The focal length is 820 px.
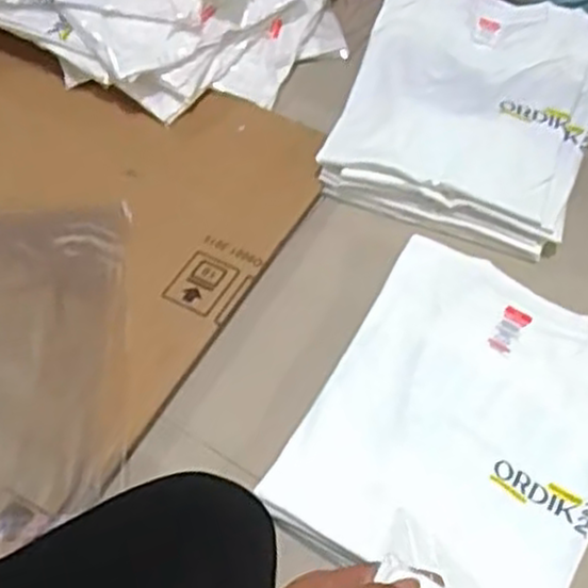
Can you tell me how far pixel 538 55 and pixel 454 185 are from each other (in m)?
0.231

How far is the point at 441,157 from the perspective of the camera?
91.1 cm

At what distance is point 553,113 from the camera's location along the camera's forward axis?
3.078 feet

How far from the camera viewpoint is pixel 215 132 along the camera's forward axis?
40.64 inches

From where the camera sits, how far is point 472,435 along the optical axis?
0.795 metres

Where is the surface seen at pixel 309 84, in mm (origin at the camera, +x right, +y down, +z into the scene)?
(21, -289, 1113)

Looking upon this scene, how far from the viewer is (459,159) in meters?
0.905

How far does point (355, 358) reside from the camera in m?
0.832

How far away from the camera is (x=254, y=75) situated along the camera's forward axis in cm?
106.6

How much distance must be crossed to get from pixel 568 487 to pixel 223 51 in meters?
0.658

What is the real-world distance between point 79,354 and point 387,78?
0.479 meters

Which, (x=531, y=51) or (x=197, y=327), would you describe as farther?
(x=531, y=51)

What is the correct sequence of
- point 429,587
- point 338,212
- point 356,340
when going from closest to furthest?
1. point 429,587
2. point 356,340
3. point 338,212

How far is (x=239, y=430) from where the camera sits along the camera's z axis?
2.717 feet

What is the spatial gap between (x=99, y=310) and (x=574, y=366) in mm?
499

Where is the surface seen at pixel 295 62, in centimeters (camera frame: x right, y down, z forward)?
(0.2, -31.5, 109.4)

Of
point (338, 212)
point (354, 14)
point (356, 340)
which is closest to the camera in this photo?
point (356, 340)

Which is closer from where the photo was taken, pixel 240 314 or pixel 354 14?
pixel 240 314

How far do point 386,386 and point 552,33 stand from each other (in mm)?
518

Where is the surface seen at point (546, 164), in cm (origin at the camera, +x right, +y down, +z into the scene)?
(29.0, -14.8, 91.1)

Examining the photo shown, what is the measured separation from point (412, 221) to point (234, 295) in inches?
9.19

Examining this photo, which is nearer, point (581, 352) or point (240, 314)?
point (581, 352)

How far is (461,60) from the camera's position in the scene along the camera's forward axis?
3.159 ft
